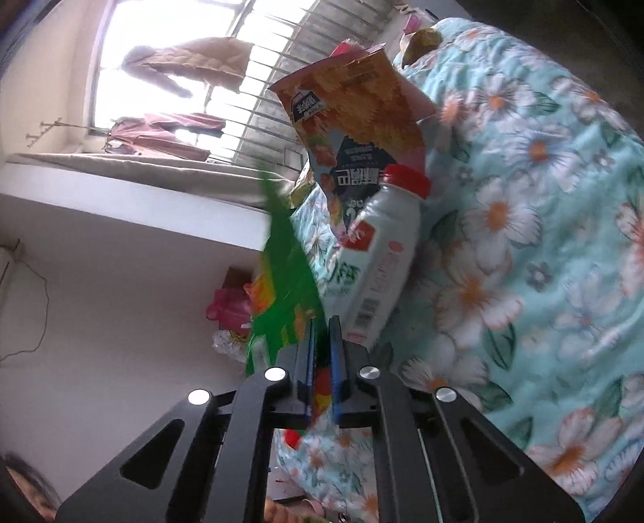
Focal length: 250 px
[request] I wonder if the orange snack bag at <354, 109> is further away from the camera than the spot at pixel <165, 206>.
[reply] no
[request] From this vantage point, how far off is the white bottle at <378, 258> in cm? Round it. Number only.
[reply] 18
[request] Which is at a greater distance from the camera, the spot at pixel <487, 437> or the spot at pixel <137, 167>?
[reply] spot at pixel <137, 167>
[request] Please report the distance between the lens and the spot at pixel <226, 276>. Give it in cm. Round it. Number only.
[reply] 129
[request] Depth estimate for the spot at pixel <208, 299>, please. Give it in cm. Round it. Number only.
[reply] 134
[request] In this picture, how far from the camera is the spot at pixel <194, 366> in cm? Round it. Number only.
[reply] 131
